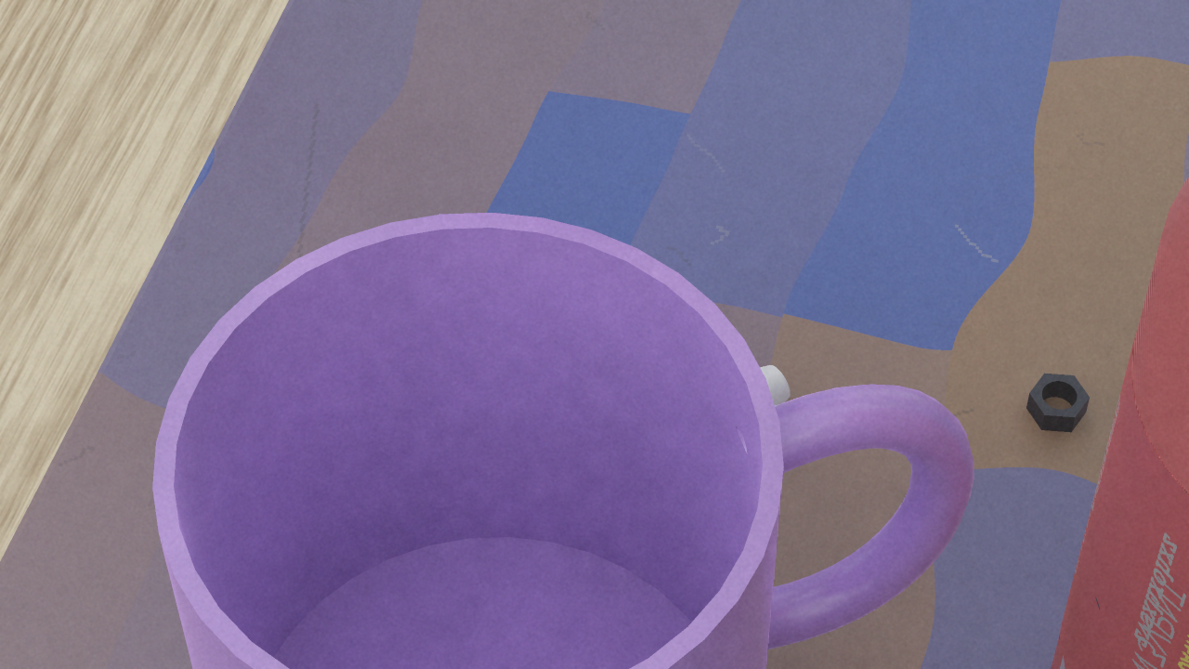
Along the viewing direction, how far away is the nut at (1061, 390)? Reply in plain English.
Answer:
Depth: 499 mm.
Okay, how far behind the spot at (217, 351) does the mug at (512, 465) sit? Reply in plain English.
Answer:
65 mm more distance.
Camera distance of the spot at (151, 423)? Reply in plain English.
Answer:
The depth is 498 mm.
distance from camera to the spot at (1056, 589)? Reply in plain English.
Answer:
It's roughly 475 mm from the lens.
Find the distance between the spot at (592, 641) and the camera. Reply in plain English.
Answer:
465 mm or so.
Estimate the distance that separates the mug at (512, 465) and the spot at (581, 221). Reply in plain English.
Answer:
Close to 82 mm.
